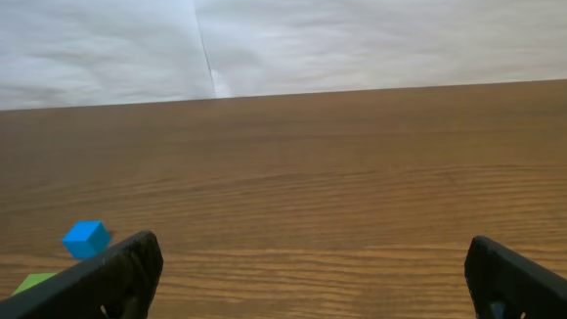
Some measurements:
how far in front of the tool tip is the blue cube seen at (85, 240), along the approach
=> 5.1 inches
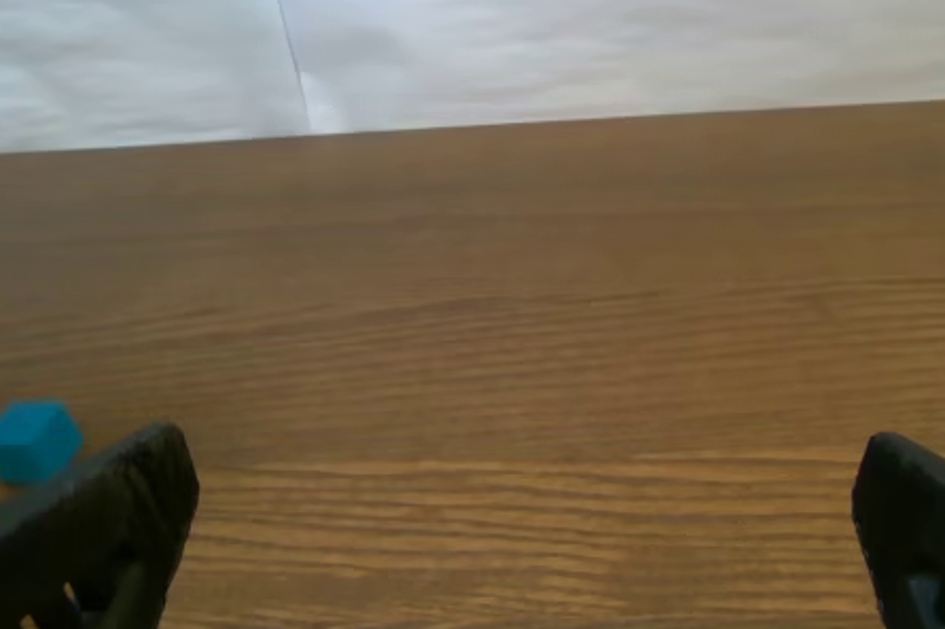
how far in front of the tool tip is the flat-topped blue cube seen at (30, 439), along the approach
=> 5.1 inches
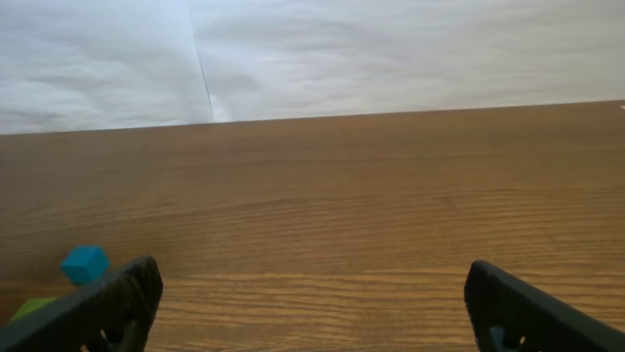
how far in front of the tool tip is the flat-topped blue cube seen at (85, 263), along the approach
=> 5.1 inches
